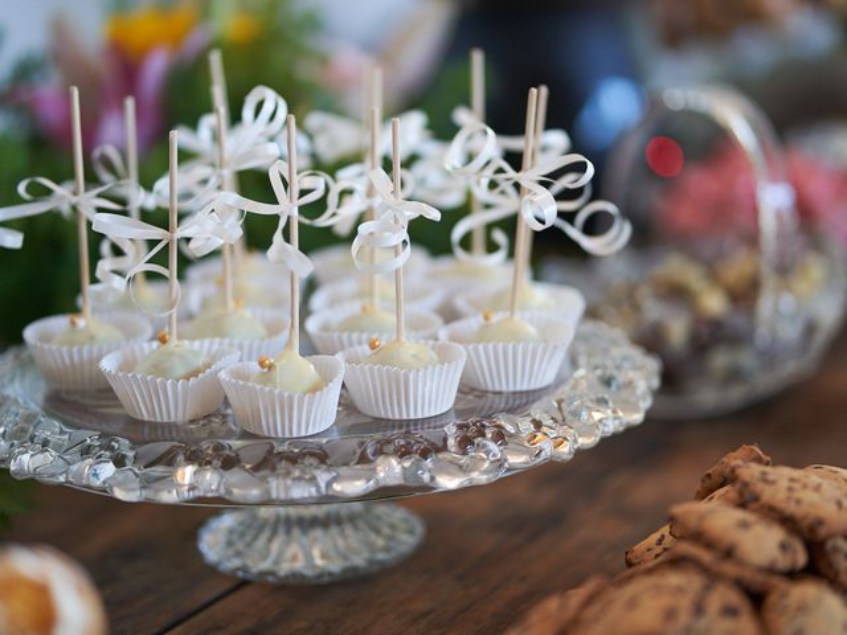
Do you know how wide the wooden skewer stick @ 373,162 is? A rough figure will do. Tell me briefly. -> 4 mm
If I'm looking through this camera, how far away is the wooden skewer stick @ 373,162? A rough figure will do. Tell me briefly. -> 659 mm or so.
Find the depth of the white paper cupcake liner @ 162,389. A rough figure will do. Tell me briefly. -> The depth is 623 mm.
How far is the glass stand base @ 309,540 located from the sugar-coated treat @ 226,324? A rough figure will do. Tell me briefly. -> roughly 102 mm
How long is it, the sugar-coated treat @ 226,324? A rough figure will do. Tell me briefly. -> That's around 30 mm.
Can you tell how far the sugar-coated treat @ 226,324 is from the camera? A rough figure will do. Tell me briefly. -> 673 mm.
